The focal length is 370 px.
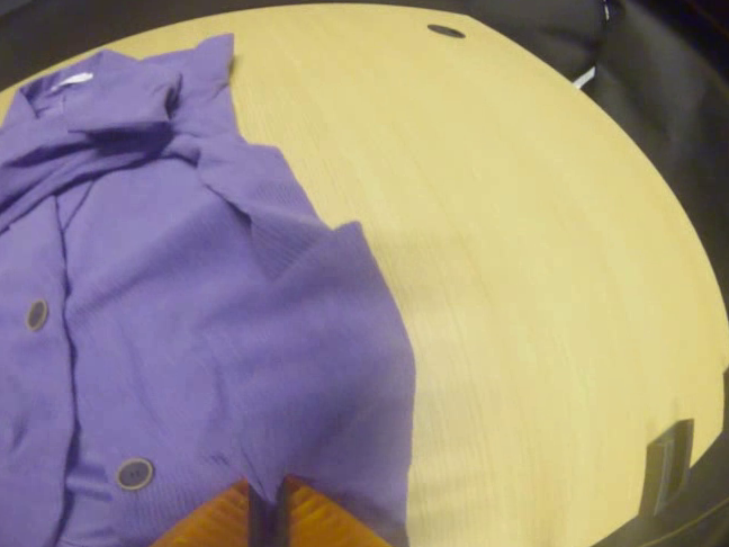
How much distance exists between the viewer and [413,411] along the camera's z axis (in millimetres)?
163

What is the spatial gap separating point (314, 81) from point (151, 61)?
7.94 inches

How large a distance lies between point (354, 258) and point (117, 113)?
0.195 meters

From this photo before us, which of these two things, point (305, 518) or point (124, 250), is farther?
point (124, 250)

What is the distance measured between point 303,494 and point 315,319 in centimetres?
8.7

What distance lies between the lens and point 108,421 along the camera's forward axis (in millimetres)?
126

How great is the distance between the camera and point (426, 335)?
0.182 metres

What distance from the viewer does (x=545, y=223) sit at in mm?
232

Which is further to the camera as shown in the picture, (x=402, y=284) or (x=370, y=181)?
(x=370, y=181)

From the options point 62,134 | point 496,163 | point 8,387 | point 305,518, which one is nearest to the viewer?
point 305,518

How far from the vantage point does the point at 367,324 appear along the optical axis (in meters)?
0.164

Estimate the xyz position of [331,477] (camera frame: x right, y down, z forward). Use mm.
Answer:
(-9, 98, 132)

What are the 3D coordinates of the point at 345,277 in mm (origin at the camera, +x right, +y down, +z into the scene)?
(-9, 2, 172)

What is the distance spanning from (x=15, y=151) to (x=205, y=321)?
0.212 meters

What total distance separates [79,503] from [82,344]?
10.0 cm

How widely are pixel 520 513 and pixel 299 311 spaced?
174 millimetres

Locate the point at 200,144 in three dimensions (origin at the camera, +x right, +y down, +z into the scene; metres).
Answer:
(-0.100, -0.100, 0.207)

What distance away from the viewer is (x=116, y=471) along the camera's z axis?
112mm

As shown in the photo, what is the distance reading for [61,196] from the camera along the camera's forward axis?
18.2 centimetres

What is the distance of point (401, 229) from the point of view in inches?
8.31

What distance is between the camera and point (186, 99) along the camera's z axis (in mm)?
238

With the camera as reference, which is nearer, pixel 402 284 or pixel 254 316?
pixel 254 316

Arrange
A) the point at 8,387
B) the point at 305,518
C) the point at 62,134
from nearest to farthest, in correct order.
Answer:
the point at 305,518, the point at 8,387, the point at 62,134
